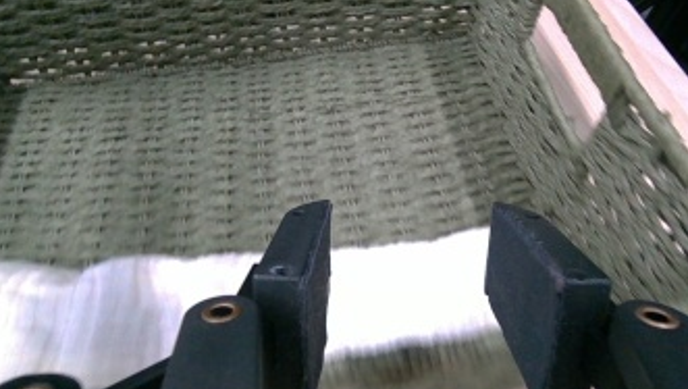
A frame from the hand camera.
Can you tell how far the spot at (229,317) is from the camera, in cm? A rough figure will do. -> 7 cm
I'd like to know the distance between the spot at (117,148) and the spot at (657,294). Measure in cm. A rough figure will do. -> 32 cm
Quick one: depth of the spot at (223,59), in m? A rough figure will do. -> 0.35 m
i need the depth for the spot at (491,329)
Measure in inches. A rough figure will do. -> 9 in
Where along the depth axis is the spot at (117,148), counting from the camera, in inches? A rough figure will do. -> 12 in
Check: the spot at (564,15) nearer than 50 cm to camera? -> yes
